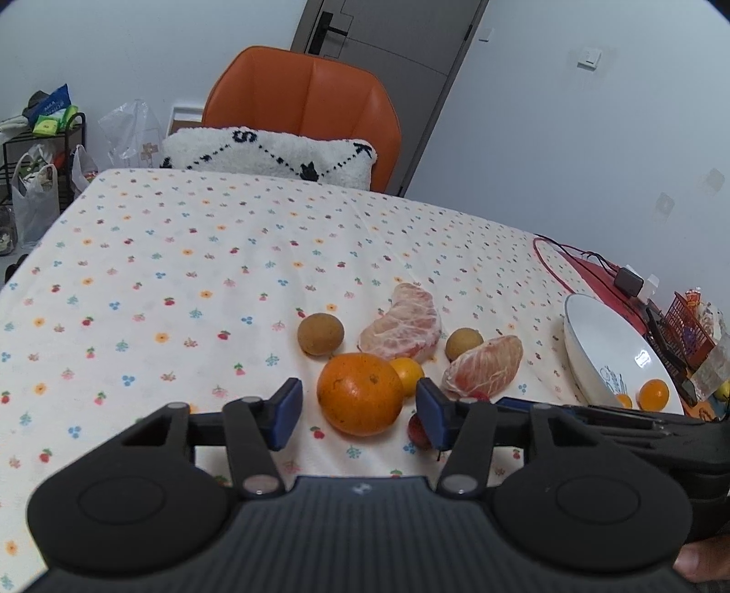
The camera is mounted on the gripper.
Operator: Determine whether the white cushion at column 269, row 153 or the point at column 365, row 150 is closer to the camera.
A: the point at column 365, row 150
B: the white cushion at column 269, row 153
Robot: B
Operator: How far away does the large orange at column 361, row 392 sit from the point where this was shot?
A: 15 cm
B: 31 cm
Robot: A
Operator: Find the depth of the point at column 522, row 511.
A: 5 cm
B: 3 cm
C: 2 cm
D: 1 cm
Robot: A
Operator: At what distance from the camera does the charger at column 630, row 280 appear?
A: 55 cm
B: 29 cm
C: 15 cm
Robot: A
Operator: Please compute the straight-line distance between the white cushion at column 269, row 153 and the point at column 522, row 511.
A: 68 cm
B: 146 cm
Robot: A
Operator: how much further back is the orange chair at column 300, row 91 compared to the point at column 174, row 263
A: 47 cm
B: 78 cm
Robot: A
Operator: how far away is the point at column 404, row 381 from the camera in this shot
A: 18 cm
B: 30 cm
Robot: A
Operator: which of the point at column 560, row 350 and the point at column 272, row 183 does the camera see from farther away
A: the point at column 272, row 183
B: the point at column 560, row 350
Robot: A
